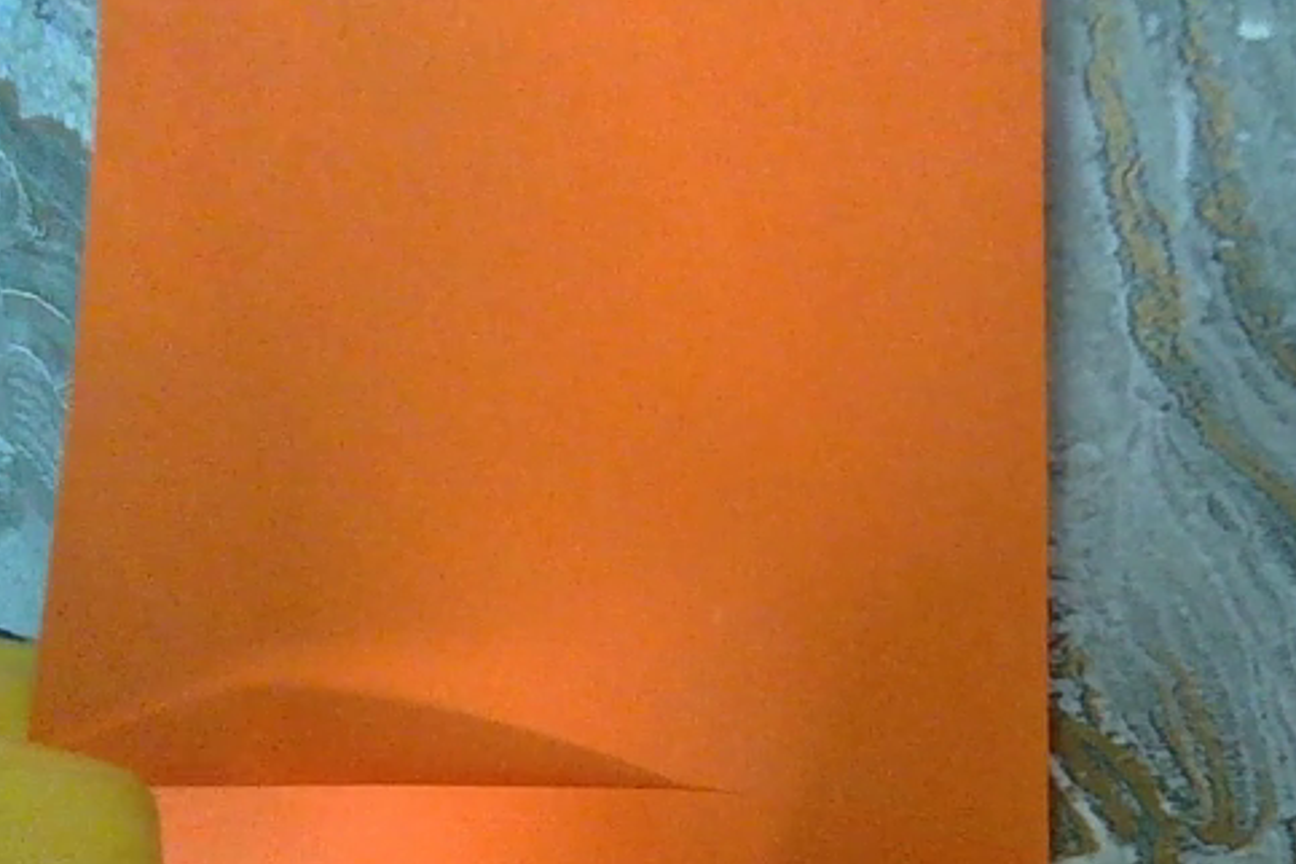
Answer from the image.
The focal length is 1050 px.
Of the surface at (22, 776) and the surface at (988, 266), the surface at (988, 266) is lower.
